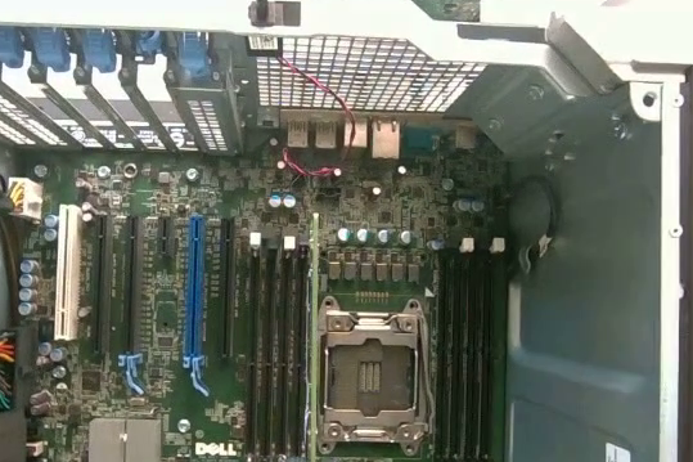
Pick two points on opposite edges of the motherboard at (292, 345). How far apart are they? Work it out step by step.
Actual size ≈ 30.1 cm
Endpoints: (41, 363), (502, 331)
Size in pixels = √((502 - 41)² + (363 - 331)²) = 462 px
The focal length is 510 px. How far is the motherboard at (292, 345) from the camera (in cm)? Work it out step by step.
Distance = focal length × actual size / size in pixels = 510 × 30.1 / 462 = 33.2 cm
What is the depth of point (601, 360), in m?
0.241
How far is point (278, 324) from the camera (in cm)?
33.1
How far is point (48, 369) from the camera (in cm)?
32.8
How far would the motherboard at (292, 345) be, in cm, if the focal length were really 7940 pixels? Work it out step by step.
Distance = focal length × actual size / size in pixels = 7940 × 30.1 / 462 = 517.3 cm
